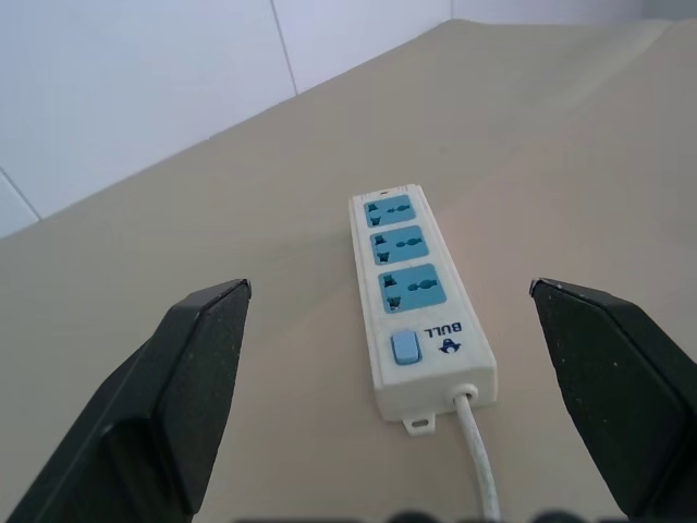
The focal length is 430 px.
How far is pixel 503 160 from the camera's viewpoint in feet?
1.23

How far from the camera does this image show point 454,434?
19.7 centimetres

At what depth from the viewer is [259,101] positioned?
66.3 cm

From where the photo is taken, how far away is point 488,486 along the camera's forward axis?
0.17m

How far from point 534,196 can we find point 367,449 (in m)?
0.23

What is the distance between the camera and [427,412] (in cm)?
20.3

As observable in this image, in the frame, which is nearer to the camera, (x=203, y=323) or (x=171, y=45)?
(x=203, y=323)

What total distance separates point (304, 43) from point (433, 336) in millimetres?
619

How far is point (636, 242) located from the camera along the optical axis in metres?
0.26

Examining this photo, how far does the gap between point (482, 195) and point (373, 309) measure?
0.17 metres

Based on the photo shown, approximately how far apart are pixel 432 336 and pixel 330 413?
2.72 inches

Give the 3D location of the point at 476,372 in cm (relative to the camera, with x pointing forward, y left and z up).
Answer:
(18.5, -5.5, -4.7)

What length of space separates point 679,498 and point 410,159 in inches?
14.85

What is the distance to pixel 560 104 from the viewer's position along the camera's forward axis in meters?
0.44

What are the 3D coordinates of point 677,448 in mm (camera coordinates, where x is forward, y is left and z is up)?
(62, -48, -27)

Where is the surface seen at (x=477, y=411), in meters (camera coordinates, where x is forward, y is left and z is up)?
(0.201, -0.061, -0.070)

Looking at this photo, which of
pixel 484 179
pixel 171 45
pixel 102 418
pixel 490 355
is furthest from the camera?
pixel 171 45

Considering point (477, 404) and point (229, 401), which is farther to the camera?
point (477, 404)

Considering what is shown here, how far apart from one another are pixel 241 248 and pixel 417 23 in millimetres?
670

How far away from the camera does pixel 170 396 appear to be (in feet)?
0.20

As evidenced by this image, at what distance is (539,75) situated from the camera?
0.52m

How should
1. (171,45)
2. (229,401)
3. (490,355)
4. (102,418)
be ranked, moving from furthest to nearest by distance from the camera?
(171,45) → (490,355) → (229,401) → (102,418)

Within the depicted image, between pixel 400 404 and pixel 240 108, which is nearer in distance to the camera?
pixel 400 404
